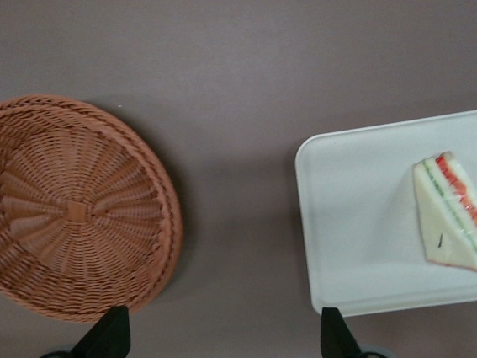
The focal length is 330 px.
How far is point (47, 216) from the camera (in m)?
0.440
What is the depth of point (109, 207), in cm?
43.3
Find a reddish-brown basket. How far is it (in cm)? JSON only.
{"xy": [74, 206], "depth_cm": 43.5}
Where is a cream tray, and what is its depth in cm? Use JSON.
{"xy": [351, 211], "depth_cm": 43.8}
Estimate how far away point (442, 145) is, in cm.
40.9
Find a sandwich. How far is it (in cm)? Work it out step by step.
Pixel: (459, 213)
Opposite edges: (421, 162), (475, 270)
Apparent size = sqrt((475 - 421)**2 + (270 - 162)**2) = 121 px
Real size ~ 14.1 cm
Depth = focal length * real size / apparent size = 330 * 14.1 / 121 = 38.5 cm
